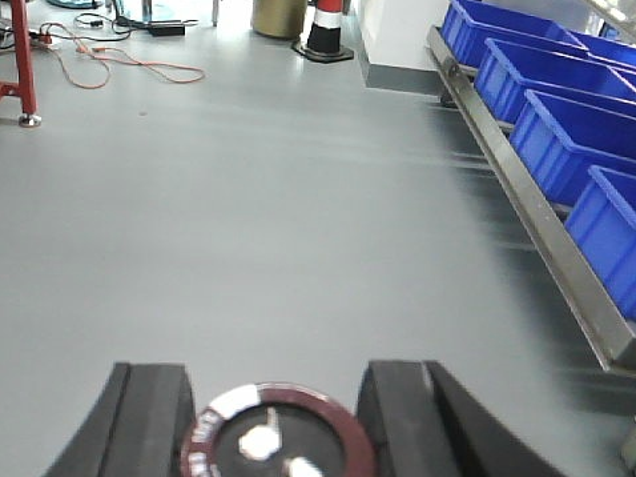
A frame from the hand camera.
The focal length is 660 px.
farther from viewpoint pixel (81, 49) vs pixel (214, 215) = pixel (81, 49)
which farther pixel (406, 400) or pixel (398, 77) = pixel (398, 77)
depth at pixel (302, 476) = 0.10 m
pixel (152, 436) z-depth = 0.10 m
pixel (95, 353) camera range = 1.49 m
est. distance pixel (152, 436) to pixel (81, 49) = 3.05 m
